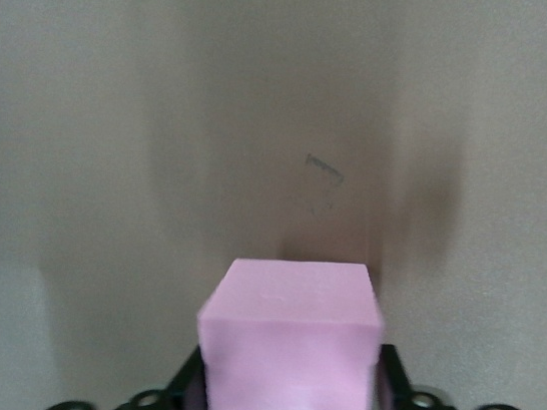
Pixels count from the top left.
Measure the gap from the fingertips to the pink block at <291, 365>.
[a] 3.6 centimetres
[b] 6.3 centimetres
[a] 3.6 centimetres
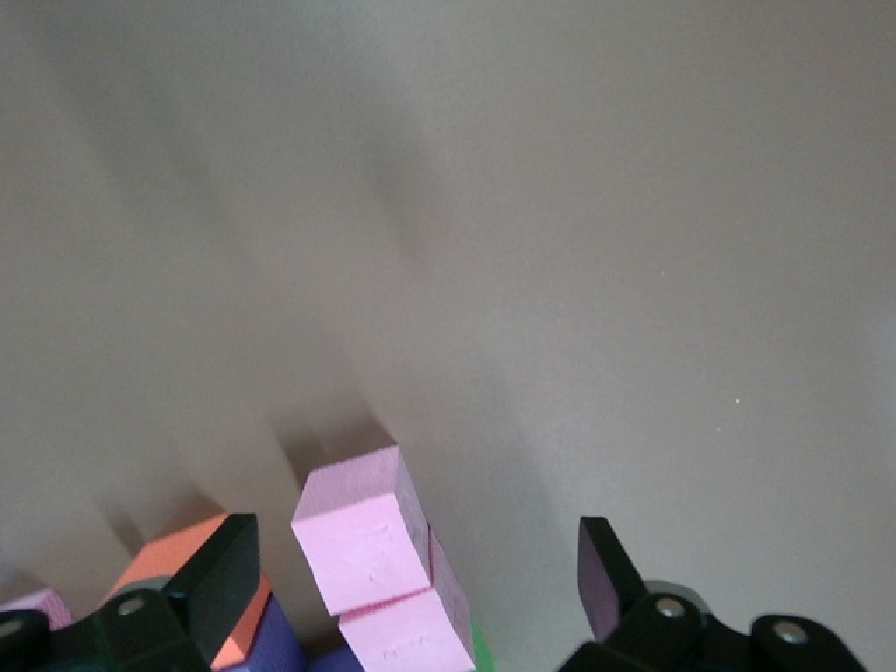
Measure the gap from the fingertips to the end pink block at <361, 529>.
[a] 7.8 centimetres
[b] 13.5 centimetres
[b] 13.5 centimetres
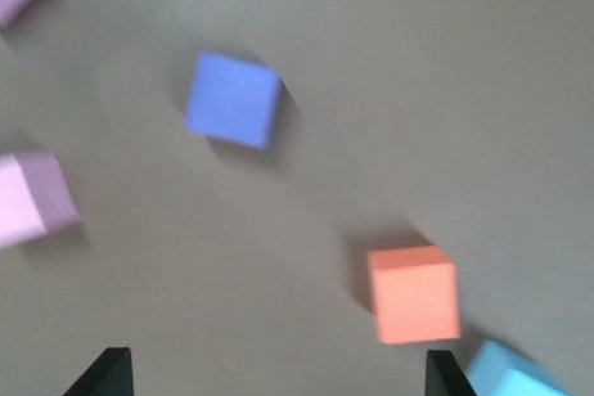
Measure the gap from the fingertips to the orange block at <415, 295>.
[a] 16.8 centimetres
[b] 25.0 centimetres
[b] 25.0 centimetres
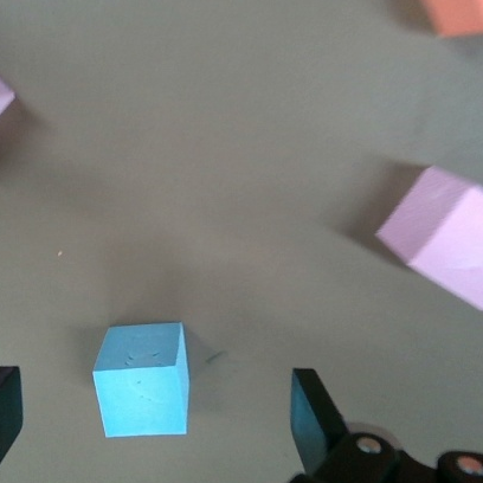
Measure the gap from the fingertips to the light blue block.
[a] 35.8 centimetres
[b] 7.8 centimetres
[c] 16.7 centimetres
[c] 16.7 centimetres
